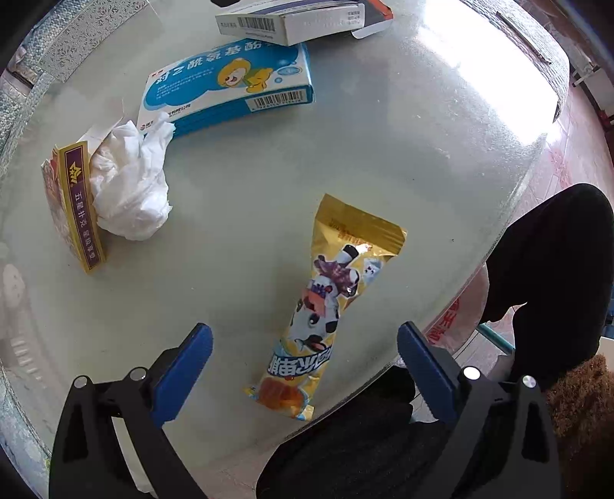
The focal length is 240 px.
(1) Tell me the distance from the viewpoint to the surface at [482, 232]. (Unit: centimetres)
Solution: ~11.5cm.
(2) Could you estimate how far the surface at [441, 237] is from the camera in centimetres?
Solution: ~11.6cm.
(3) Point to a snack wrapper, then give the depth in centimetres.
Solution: [326, 307], 9.0cm
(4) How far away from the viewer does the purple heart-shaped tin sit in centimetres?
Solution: This photo doesn't show any purple heart-shaped tin.
